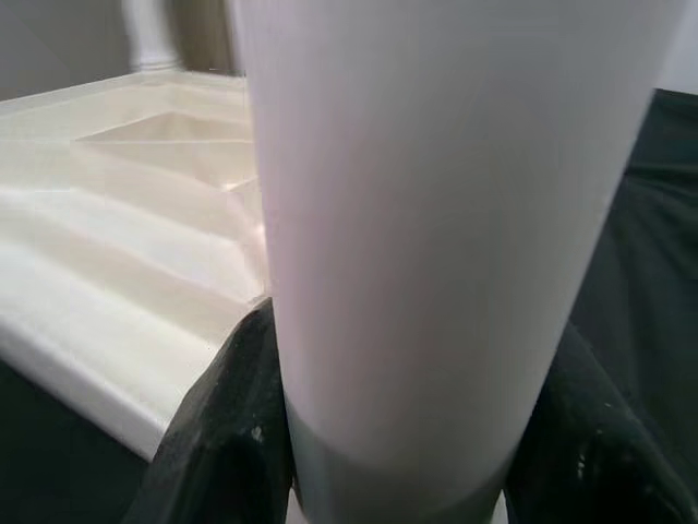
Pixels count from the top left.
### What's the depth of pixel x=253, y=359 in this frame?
0.062m

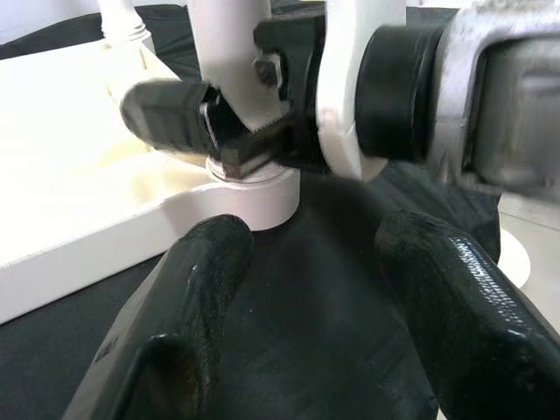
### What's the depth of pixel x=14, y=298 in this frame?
0.171m

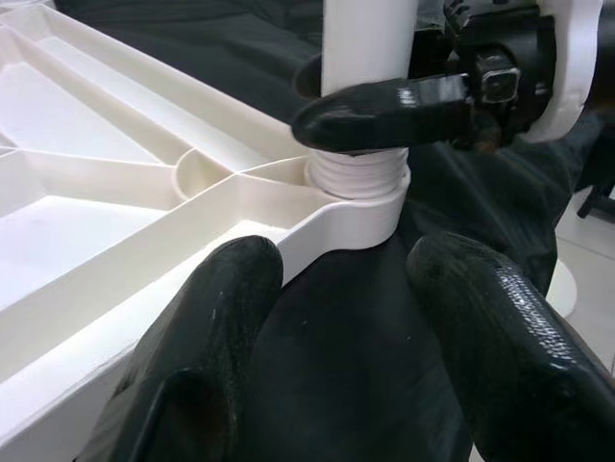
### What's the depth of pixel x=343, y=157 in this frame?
0.153m

